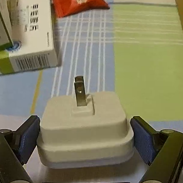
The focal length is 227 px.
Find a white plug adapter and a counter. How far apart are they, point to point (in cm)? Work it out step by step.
White plug adapter: at (85, 126), depth ≈ 11.7 cm
Counter: at (147, 45), depth ≈ 24.7 cm
Offset across the image ≈ 8.9 cm
Depth offset = 24.7 − 11.7 = 13.0 cm
Distance = √(offset across the image² + depth offset²) = √(8.9² + 13.0²) = 15.8 cm
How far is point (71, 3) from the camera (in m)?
0.28
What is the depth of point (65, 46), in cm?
25.2
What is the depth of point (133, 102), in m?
0.20
